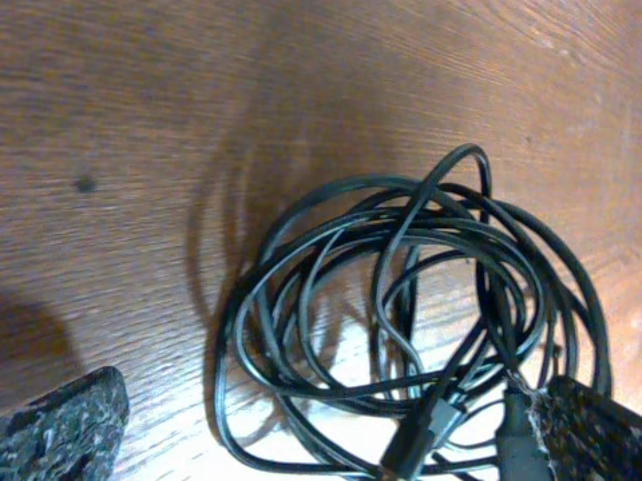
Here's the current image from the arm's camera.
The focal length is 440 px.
Query: Next: the spot at 448,295 or the spot at 633,74, which is closer to the camera?
Result: the spot at 448,295
Query: What is the depth value of the spot at 6,247?
Result: approx. 9.1 cm
Query: Distance, the spot at 541,174 to the spot at 6,247?
Result: approx. 26.7 cm
